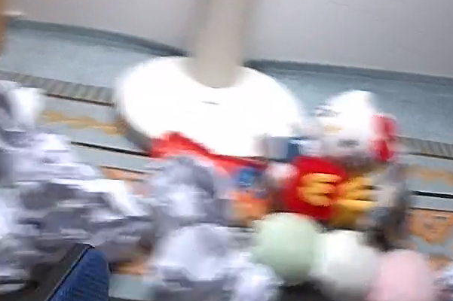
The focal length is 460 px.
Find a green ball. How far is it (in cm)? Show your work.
Position in the image: (289, 241)
Endpoints: (252, 238), (315, 255)
Span in pixels = √((315 − 252)² + (255 − 238)²) = 65 px
Physical span ≈ 3.7 cm
Depth = focal length × physical span ÷ span in pixels = 460 × 3.7 ÷ 65 = 26.2 cm
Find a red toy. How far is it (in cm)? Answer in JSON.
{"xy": [331, 193], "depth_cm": 28.0}
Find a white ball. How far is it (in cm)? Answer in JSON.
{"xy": [350, 264], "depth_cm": 25.0}
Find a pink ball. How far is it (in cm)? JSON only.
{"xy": [406, 287], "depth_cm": 24.7}
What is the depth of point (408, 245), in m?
0.316
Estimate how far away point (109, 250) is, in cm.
21.3
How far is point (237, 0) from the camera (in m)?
0.371
